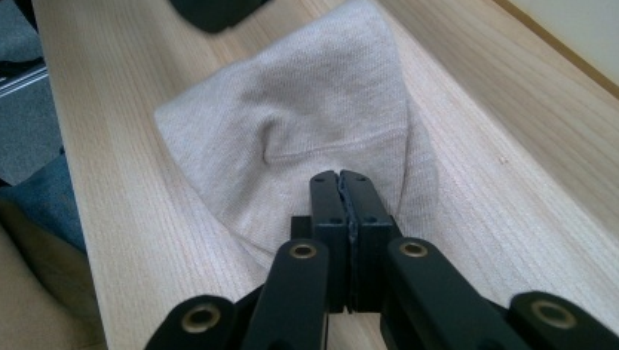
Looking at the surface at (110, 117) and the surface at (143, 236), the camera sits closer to the surface at (143, 236).
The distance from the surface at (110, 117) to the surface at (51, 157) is 0.994m.
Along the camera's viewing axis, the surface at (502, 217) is 0.115m out.
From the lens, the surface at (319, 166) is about 0.101m away.
